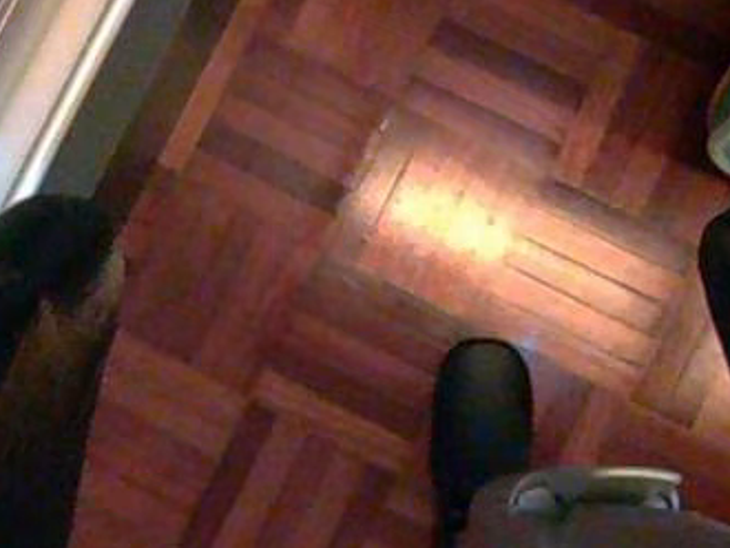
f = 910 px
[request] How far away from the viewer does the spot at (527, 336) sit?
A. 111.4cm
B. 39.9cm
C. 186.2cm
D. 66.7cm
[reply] D. 66.7cm
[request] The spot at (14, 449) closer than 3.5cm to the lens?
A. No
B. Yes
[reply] A. No
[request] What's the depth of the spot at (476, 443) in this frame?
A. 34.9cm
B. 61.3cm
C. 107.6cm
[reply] B. 61.3cm
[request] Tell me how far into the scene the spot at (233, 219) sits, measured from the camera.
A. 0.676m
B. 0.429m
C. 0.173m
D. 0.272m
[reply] A. 0.676m
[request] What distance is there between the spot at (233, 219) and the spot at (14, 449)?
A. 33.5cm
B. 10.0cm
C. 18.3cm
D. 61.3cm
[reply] D. 61.3cm
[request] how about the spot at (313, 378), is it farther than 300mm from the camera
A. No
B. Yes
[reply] B. Yes
